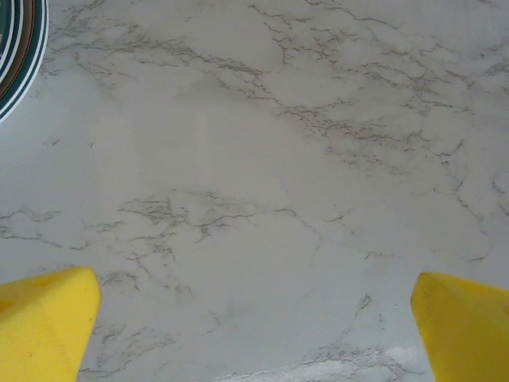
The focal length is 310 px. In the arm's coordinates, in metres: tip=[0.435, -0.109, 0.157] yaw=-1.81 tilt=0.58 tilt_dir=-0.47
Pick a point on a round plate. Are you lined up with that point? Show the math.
Round plate: pixel (18, 91)
Where the gripper would land: (229, 236)
Error right in the image ≈ -0.134 m
Error up in the image ≈ 0.095 m
Image right, in the arm's axes = (cos(yaw), sin(yaw)) = (cos(-1.81), sin(-1.81)) = (-0.237, -0.972)
Image up, in the arm's axes = (-sin(yaw), cos(yaw)) = (0.972, -0.237)
Move = error right × image right + error up × image up = -0.134 × (-0.237, -0.972) + 0.095 × (0.972, -0.237) = (0.124, 0.108) m
New position = tip + move = (0.435, -0.109) + (0.124, 0.108) = (0.559, -0.001) m
Distance to move = √(0.124² + 0.108²) = 0.164 m
Lined up (within 0.02 m)? 0.164 ≥ 0.02, so no
